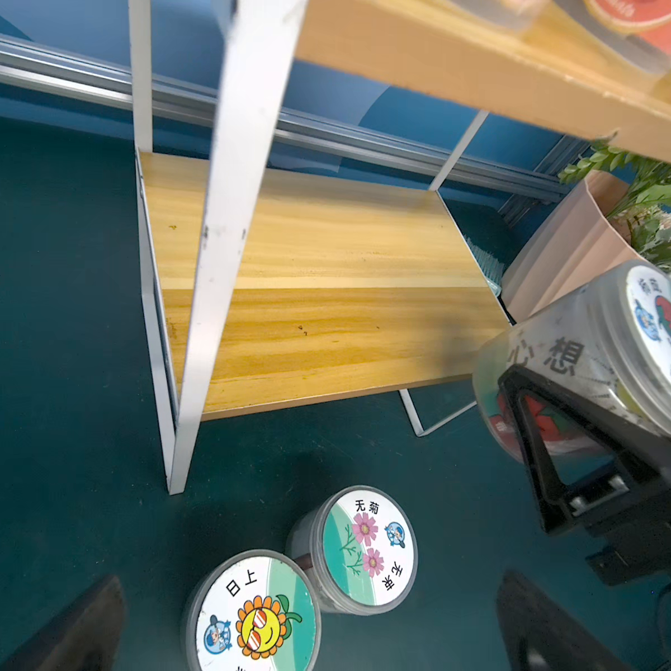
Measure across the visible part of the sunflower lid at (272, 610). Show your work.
True size: about 7.7 cm
Opposite edges: (192, 610), (317, 610)
Size in the image = 317 - 192 = 125 px
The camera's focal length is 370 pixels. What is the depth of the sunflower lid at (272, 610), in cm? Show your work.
Distance = focal length * true size / size in the image = 370 * 7.7 / 125 = 22.8 cm
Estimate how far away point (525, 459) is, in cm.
19.6
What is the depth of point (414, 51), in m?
0.08
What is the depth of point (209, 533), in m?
0.31
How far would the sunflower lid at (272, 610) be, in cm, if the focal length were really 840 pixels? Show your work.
Distance = focal length * true size / size in the image = 840 * 7.7 / 125 = 51.7 cm
